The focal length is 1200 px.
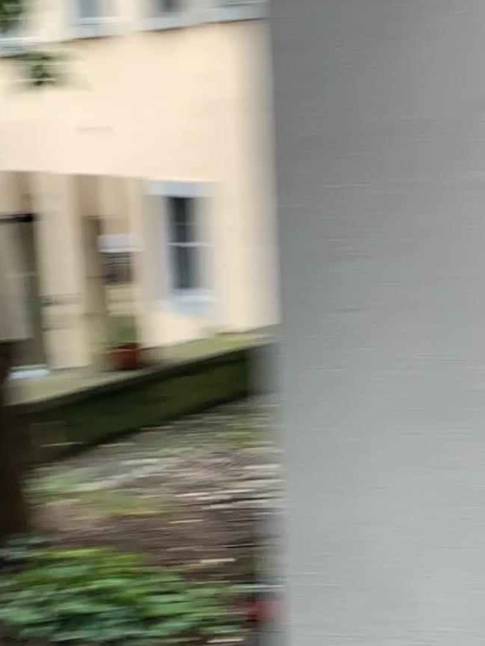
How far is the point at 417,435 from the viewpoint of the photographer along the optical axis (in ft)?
5.37

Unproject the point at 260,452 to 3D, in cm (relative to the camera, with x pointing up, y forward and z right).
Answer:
(-19, 179, 3)

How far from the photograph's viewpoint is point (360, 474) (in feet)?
5.56

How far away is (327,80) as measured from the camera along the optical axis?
1616 millimetres

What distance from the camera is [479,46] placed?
150 cm

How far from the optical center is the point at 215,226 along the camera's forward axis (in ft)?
5.70

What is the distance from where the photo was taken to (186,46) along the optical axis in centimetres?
172

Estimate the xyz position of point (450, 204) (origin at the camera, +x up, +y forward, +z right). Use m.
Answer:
(0.15, 1.55, 0.27)

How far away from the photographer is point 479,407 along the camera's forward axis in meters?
1.58

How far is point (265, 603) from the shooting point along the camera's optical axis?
1.82 m

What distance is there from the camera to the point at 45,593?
4.53 m
